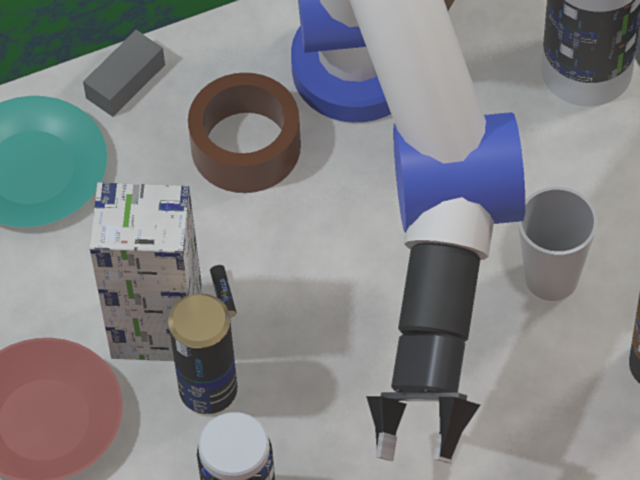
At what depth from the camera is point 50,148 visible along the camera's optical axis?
250.7 cm

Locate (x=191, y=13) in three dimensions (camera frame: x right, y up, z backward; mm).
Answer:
(-144, 253, -2959)

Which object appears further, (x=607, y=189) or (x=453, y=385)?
(x=607, y=189)

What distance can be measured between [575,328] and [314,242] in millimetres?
255

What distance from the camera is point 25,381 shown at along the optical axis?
2.379 meters

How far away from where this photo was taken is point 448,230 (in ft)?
7.370

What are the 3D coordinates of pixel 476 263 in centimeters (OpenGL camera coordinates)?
(13.4, -2.0, -226.3)

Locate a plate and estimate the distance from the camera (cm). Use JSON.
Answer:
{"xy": [55, 409], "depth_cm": 236.5}

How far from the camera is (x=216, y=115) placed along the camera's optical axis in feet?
8.230

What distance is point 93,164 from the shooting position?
248.6 centimetres

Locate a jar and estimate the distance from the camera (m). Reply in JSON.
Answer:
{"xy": [235, 449], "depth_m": 2.207}

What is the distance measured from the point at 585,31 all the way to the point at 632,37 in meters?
0.060

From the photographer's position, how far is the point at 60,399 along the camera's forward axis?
7.776 ft

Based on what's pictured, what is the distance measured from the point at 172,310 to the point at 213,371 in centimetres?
6.8

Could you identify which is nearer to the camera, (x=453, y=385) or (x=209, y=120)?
(x=453, y=385)

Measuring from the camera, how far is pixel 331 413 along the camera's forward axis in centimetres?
236.1

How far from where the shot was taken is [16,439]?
7.712 feet

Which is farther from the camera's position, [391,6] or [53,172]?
[53,172]

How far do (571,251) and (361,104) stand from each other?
28.3cm
